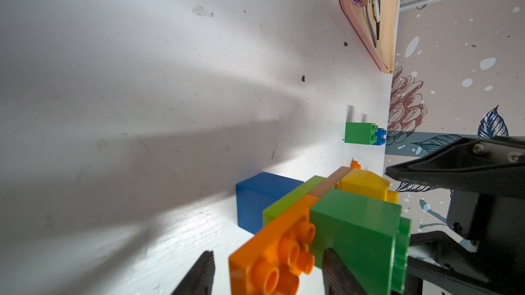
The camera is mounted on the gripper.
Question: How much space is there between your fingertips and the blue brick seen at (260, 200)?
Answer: 1.6 inches.

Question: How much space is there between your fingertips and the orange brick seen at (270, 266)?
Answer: 0.8 inches.

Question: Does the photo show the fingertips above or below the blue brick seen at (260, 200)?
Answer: Below.

